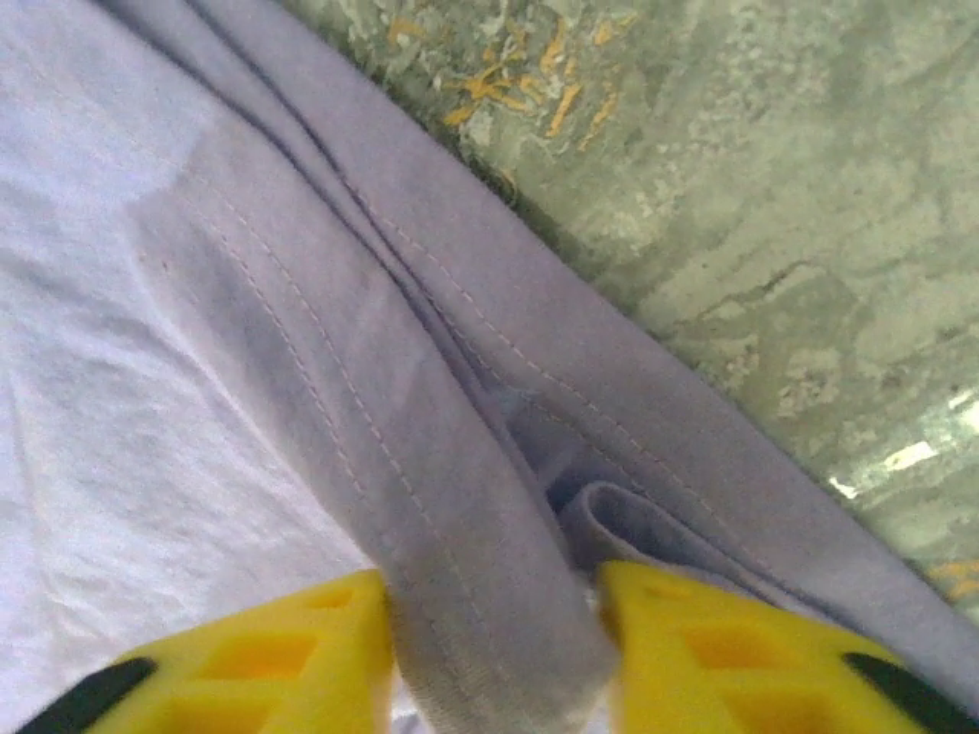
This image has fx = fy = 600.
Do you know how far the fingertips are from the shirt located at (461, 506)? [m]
About 0.018 metres

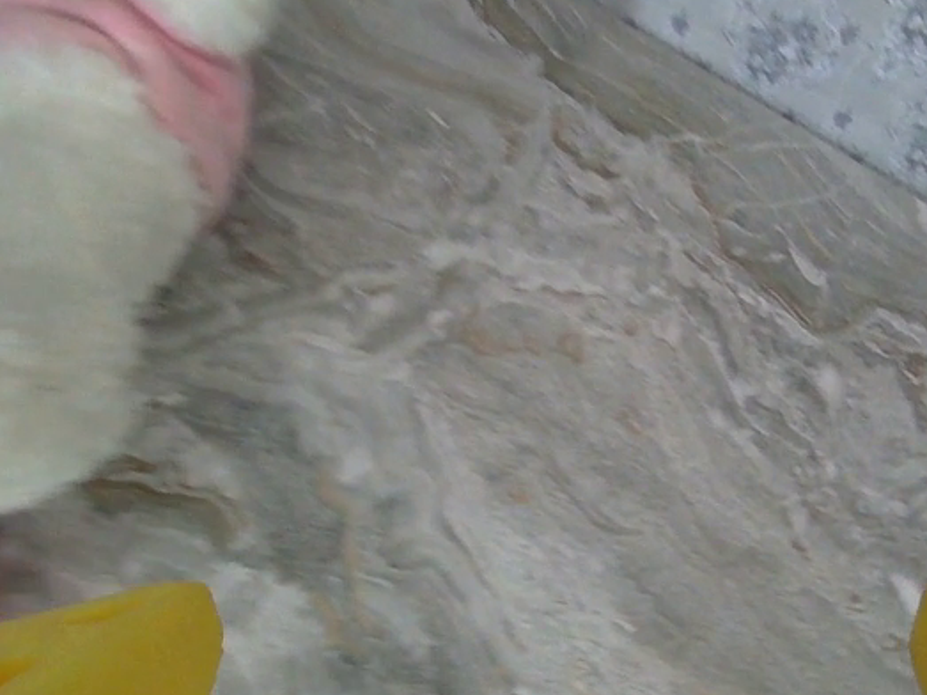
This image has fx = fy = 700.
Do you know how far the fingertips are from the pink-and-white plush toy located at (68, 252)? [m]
About 0.171 metres

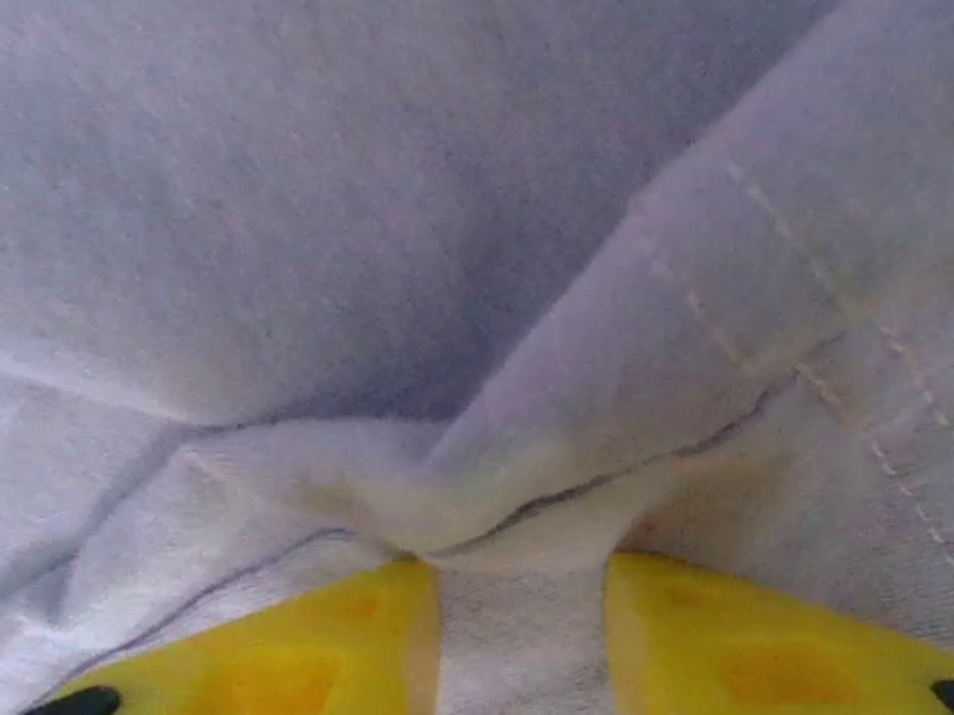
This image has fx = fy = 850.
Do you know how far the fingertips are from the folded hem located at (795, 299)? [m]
About 0.046 metres

